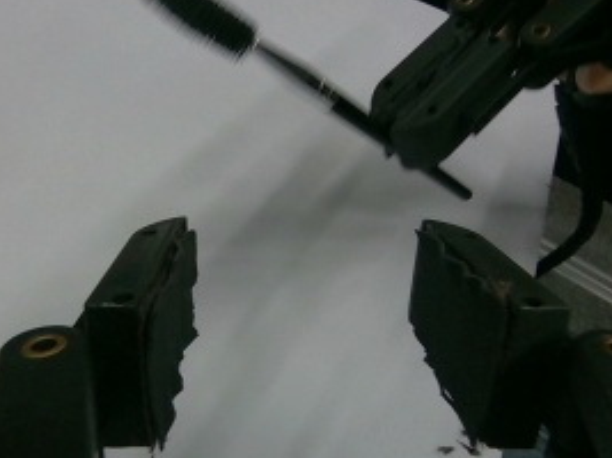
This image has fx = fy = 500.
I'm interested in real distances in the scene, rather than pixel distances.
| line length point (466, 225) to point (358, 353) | 12 centimetres |
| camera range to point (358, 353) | 22 centimetres |
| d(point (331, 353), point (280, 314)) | 3 centimetres |
